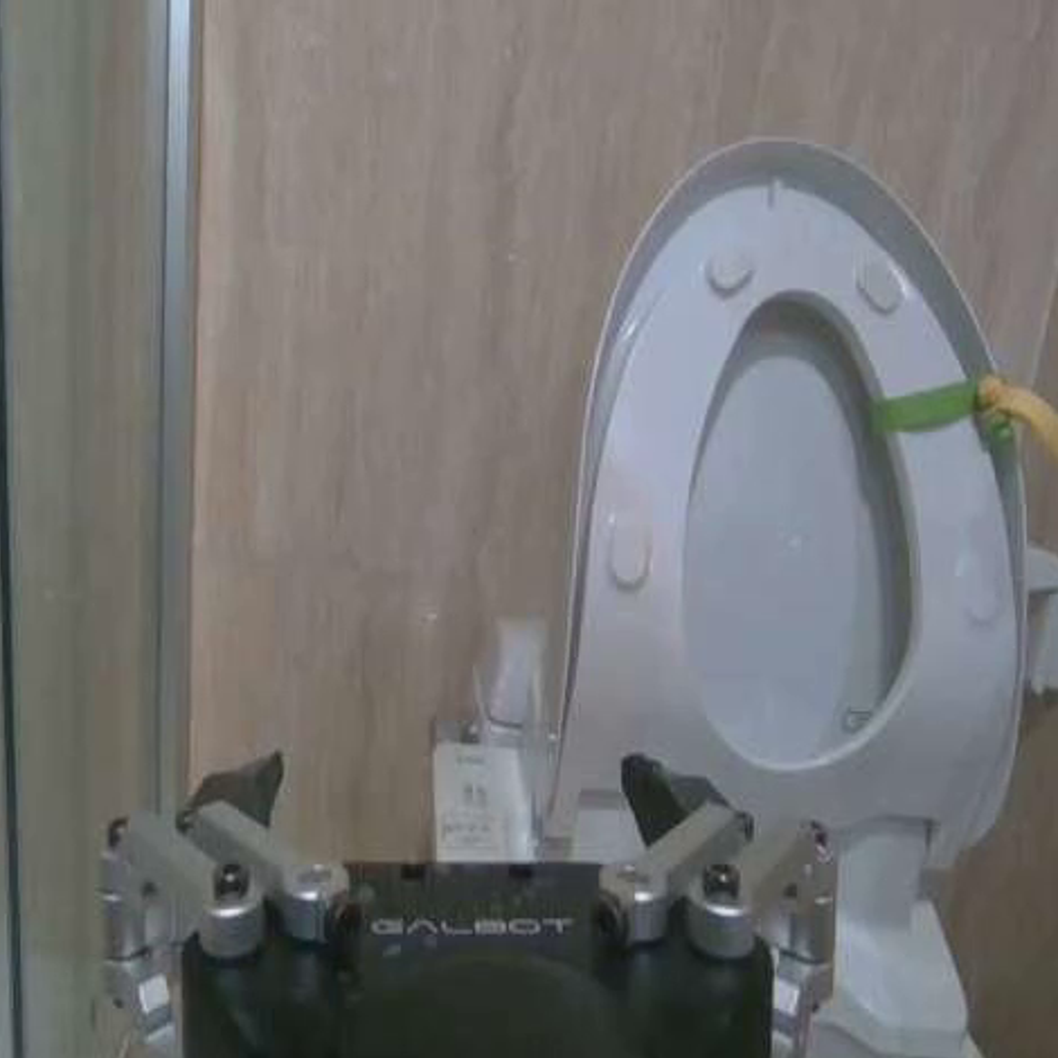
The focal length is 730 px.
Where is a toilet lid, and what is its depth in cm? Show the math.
Location: (795, 597)
Opposite edges: (582, 479), (1020, 517)
Span in pixels = sqrt((1020 - 582)**2 + (517 - 479)**2) = 440 px
True span ~ 36.8 cm
Depth = focal length * true span / span in pixels = 730 * 36.8 / 440 = 61.1 cm
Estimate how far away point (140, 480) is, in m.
0.84
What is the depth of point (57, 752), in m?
0.66
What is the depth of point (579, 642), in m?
0.58
